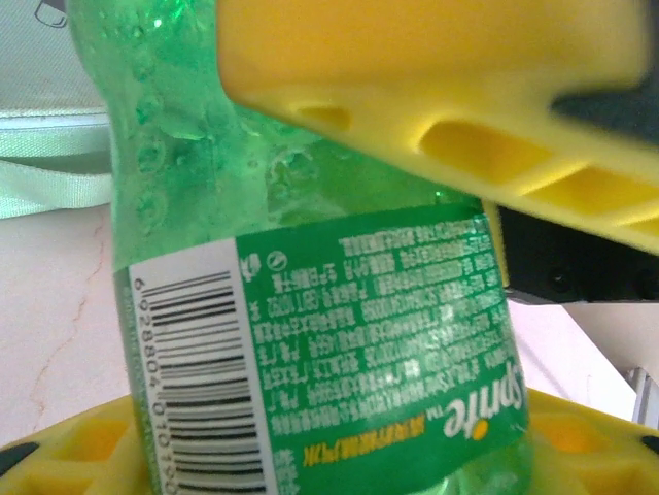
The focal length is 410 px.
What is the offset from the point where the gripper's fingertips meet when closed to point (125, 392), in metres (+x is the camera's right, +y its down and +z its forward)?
(-0.122, 0.051, 0.143)

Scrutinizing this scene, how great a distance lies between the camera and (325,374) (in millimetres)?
50

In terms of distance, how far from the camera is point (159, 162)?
0.204ft

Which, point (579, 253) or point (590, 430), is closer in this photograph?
point (590, 430)

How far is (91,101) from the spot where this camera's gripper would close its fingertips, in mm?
225

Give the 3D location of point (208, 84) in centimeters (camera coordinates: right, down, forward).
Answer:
(-1.8, -2.5, 6.1)

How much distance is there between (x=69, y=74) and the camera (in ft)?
0.763

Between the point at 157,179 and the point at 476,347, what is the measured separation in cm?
5.4

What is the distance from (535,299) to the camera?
0.384 ft

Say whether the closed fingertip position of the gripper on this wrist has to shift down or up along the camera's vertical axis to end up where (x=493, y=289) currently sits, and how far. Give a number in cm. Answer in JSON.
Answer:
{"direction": "up", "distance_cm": 2.8}

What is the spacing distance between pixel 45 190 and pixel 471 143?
0.262 m

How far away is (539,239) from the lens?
0.112 m

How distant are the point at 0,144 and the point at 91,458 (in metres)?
0.207

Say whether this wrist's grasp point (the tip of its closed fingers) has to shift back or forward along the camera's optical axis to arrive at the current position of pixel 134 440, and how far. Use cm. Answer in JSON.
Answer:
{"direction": "back", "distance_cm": 2.9}

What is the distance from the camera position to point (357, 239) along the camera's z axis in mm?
52

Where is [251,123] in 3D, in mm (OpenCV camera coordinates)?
(-11, -18, 58)

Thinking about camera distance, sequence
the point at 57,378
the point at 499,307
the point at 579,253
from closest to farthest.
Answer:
the point at 499,307 < the point at 579,253 < the point at 57,378

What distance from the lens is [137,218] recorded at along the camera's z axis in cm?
6.2

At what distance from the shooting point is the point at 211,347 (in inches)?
2.03

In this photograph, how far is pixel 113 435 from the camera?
7.2cm

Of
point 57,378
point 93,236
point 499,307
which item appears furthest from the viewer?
point 93,236

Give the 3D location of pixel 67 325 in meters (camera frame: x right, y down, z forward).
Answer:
(-0.158, 0.047, 0.241)

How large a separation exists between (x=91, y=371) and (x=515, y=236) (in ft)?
0.782

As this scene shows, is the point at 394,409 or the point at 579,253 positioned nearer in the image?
the point at 394,409

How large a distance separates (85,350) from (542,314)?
51.3 cm

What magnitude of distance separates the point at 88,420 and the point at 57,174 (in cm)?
20.2
